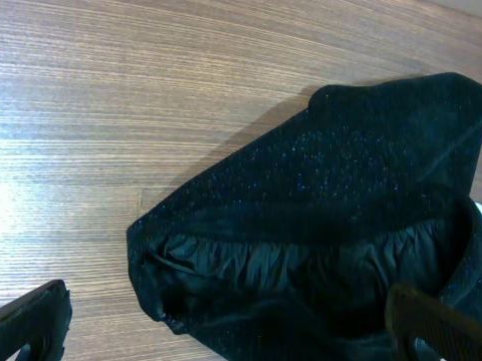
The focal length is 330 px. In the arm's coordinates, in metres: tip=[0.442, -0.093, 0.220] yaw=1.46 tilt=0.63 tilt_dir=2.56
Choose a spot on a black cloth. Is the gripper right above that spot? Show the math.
Black cloth: pixel (331, 215)
Spot straight below the gripper: (155, 239)
Gap right in the image: about 0.171 m
Gap up in the image: about 0.023 m
Image right, in the arm's axes = (cos(yaw), sin(yaw)) = (cos(1.46), sin(1.46)) = (0.111, 0.994)
Image up, in the arm's axes = (-sin(yaw), cos(yaw)) = (-0.994, 0.111)
Move = gap right * image right + gap up * image up = 0.171 * (0.111, 0.994) + 0.023 * (-0.994, 0.111) = (-0.004, 0.173) m
Target = tip + move = (0.442, -0.093) + (-0.004, 0.173) = (0.438, 0.080) m
Distance to move = sqrt((-0.004)^2 + 0.173^2) = 0.173 m
Lined up (within 0.02 m)? 0.173 >= 0.02, so no
